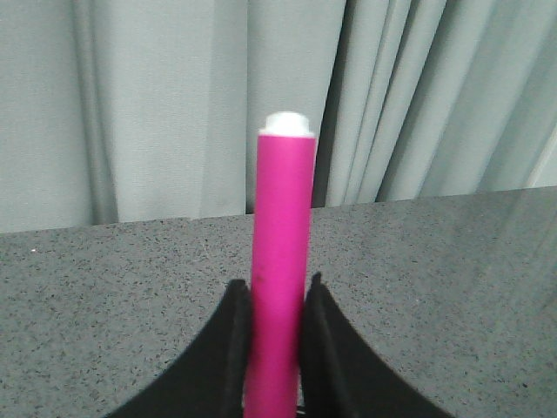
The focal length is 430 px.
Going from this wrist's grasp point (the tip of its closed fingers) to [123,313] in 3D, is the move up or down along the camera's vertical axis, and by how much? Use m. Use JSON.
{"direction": "down", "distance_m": 0.052}

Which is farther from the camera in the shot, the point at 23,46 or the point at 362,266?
the point at 362,266

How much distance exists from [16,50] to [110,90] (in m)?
0.069

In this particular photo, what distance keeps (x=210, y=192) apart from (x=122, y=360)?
0.582ft

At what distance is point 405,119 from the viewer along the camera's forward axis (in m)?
0.543

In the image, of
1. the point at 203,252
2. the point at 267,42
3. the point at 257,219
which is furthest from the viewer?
the point at 267,42

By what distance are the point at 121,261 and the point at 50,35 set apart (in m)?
0.174

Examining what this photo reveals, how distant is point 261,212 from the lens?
102 mm

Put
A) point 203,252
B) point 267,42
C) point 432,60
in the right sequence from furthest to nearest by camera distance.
point 432,60 → point 267,42 → point 203,252

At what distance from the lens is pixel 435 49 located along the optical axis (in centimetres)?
49.8

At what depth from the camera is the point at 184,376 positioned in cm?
7.0

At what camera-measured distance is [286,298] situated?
0.102m

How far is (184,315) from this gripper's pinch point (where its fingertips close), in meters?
0.212

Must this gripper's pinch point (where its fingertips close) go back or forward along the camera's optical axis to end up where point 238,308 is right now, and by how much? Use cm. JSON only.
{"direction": "back", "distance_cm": 2.2}

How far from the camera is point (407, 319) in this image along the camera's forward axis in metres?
0.357

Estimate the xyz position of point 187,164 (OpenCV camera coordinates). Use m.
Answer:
(-0.082, -0.025, 0.383)

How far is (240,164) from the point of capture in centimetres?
42.1

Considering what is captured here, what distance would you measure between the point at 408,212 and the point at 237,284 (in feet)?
1.493

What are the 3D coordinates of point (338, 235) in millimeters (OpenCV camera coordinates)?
(63, 46, 449)

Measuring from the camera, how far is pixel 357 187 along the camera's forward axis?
0.535 meters

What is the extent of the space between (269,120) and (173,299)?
0.815 ft

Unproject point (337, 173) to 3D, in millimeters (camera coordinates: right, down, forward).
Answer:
(69, -21, 506)

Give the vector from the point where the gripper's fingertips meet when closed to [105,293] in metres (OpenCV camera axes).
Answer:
(-0.125, 0.041, 0.196)

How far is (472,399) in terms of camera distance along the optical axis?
29.8cm

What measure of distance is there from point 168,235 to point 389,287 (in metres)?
0.205

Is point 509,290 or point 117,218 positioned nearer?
point 117,218

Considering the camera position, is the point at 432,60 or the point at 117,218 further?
the point at 432,60
